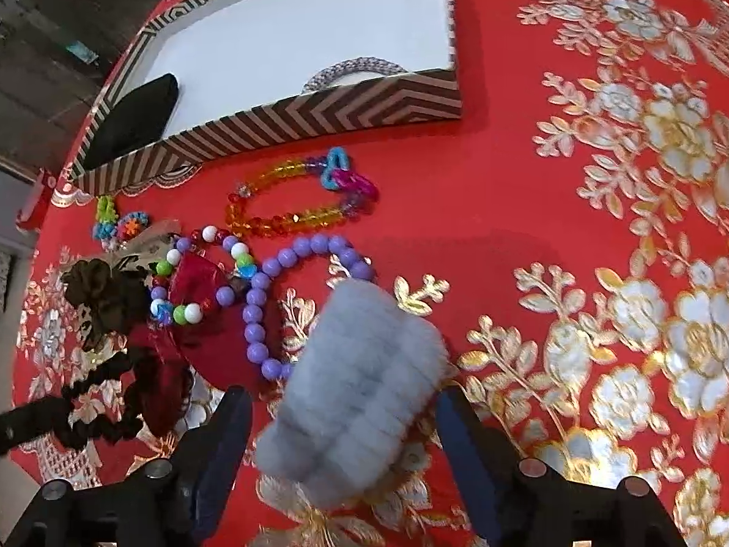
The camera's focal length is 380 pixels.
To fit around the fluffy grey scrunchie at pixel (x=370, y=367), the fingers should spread 4.4 centimetres.
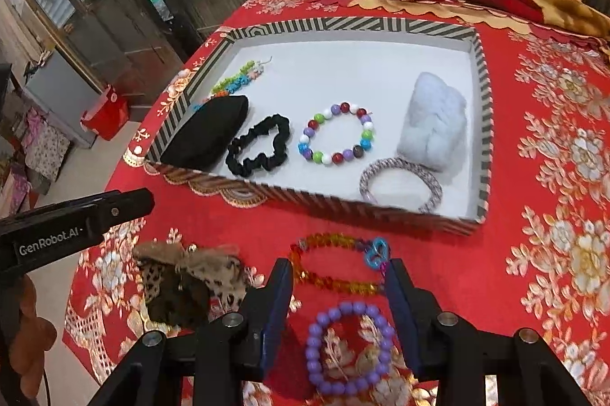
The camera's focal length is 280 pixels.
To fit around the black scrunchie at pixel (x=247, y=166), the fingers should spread 6.8 centimetres.
